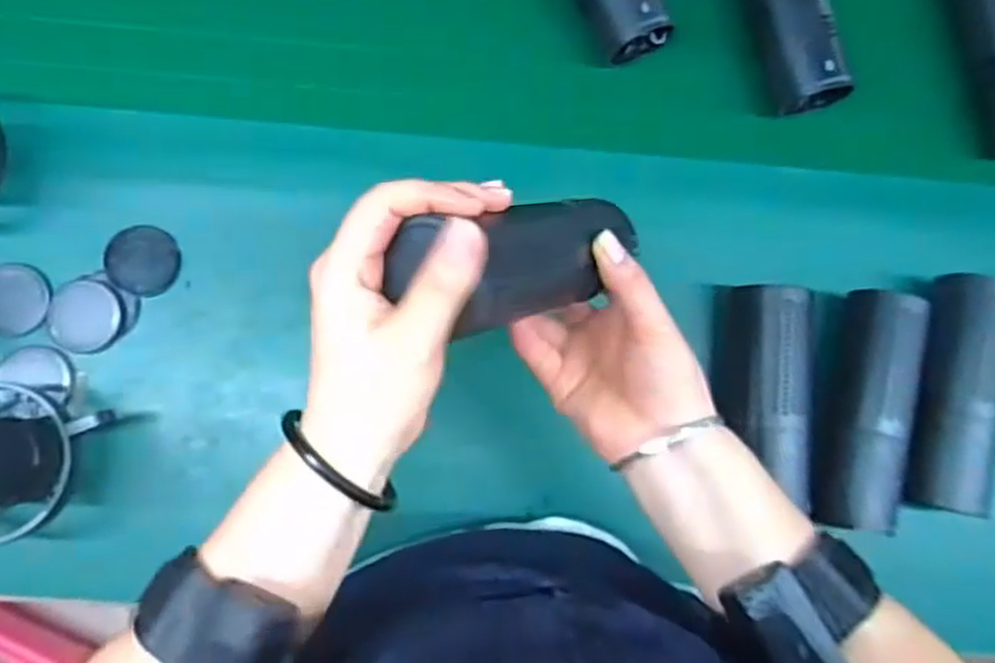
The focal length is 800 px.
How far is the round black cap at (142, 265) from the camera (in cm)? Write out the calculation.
Edges: (103, 261), (181, 261)
True size ≈ 5.6 cm
Size in pixels = 181 − 103 = 78 px
Depth = focal length × true size / size in pixels = 800 × 5.6 / 78 = 57.4 cm
